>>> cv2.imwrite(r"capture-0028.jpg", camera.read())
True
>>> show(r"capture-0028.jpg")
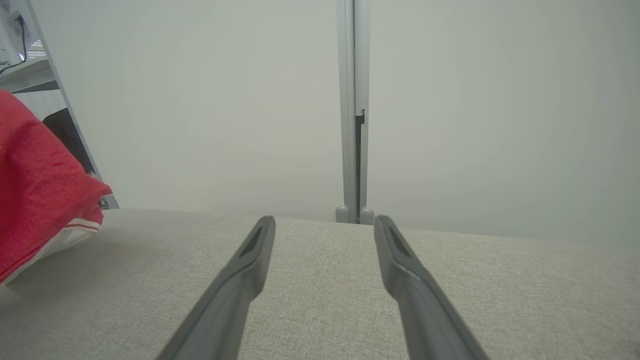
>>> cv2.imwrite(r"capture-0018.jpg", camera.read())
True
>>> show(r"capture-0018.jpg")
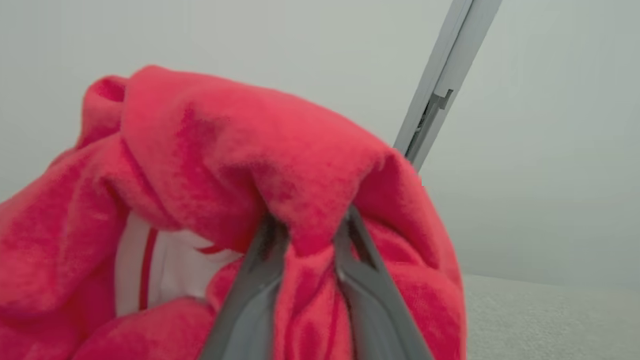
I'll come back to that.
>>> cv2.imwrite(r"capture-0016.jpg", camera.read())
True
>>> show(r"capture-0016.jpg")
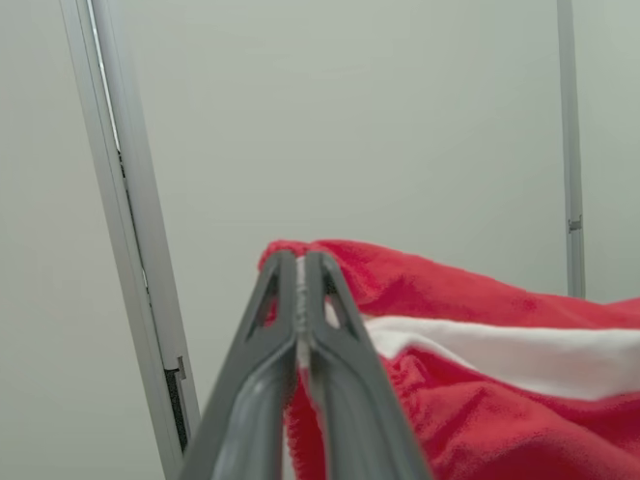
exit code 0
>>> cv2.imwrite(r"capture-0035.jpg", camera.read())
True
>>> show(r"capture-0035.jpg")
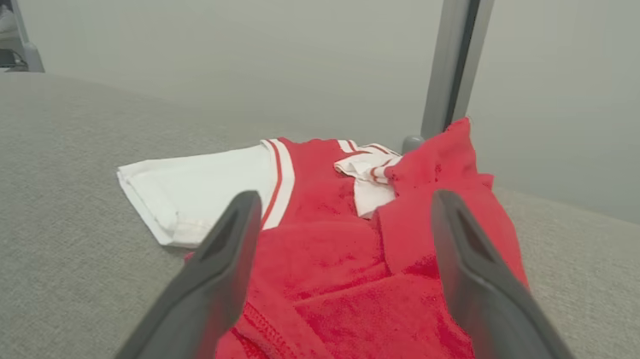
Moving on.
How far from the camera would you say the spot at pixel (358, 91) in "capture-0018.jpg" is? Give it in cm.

61 cm

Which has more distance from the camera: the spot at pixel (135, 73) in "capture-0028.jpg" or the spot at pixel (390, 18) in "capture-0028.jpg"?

the spot at pixel (135, 73) in "capture-0028.jpg"

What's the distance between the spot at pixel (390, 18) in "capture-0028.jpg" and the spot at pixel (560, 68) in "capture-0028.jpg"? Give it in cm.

34 cm

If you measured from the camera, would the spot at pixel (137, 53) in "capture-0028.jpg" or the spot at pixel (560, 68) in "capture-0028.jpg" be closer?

the spot at pixel (560, 68) in "capture-0028.jpg"

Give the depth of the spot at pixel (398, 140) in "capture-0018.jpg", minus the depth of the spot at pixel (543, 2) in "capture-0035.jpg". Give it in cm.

15 cm

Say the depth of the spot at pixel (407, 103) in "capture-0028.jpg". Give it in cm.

55 cm

